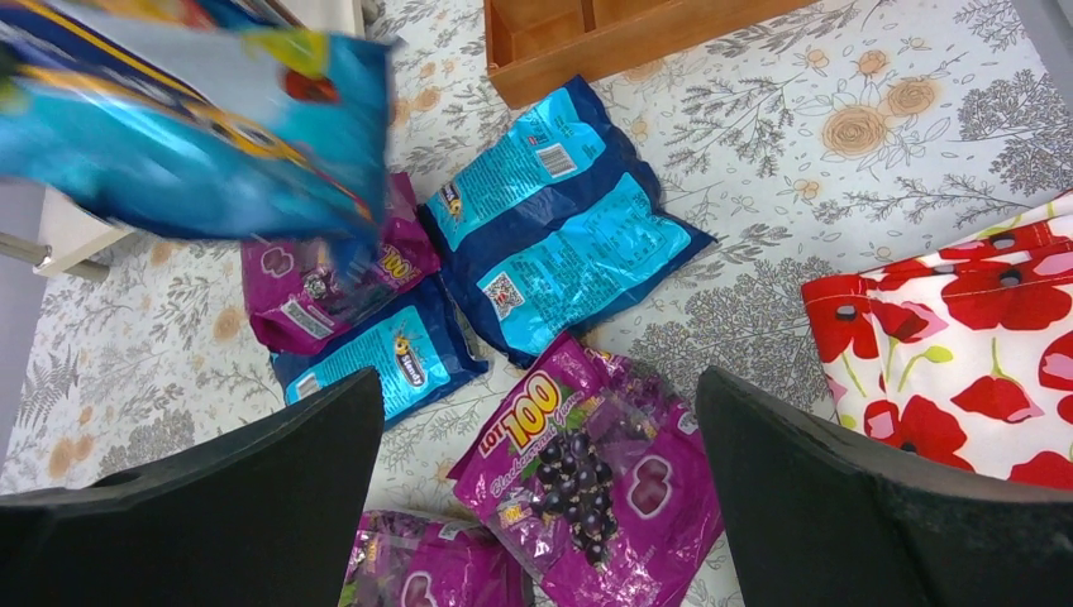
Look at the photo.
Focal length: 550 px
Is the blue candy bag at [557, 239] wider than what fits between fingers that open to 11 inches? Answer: No.
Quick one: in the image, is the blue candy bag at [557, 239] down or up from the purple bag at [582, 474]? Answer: Up.
